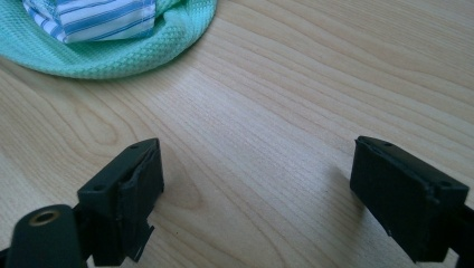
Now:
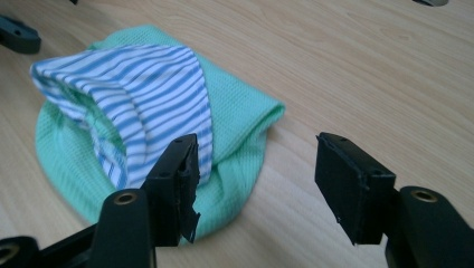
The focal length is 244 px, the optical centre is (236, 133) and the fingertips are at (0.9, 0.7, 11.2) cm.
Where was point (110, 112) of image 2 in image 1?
out of view
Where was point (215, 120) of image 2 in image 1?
out of view
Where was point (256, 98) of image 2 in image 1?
out of view
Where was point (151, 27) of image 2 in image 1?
out of view
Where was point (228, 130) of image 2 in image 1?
out of view
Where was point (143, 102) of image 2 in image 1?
out of view
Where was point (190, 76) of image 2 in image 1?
out of view
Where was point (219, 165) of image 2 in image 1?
[165, 13]
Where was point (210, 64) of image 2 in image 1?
out of view
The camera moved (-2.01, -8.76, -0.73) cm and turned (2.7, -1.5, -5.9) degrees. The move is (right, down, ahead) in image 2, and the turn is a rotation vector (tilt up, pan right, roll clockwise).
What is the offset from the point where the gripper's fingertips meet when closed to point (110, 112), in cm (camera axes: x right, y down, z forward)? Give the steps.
In image 1: out of view, so can't triangulate
Depth: about 14.6 cm
Right of the camera = (x - centre x) * depth / focal length = (110 - 236) * 14.6 / 244 = -7.5 cm
Down from the camera = (y - centre y) * depth / focal length = (112 - 133) * 14.6 / 244 = -1.3 cm
From the fingertips = (right, down, depth) - fingertips = (-7.5, -1.3, 14.6) - (0.9, 0.7, 11.2) = (-8.4, -2.0, 3.4) cm
Between the fingers? no
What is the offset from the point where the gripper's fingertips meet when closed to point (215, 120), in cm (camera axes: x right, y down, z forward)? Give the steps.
In image 1: out of view, so can't triangulate
Depth: about 16.2 cm
Right of the camera = (x - centre x) * depth / focal length = (215 - 236) * 16.2 / 244 = -1.4 cm
Down from the camera = (y - centre y) * depth / focal length = (120 - 133) * 16.2 / 244 = -0.9 cm
From the fingertips = (right, down, depth) - fingertips = (-1.4, -0.9, 16.2) - (0.9, 0.7, 11.2) = (-2.3, -1.6, 5.0) cm
Between the fingers? no
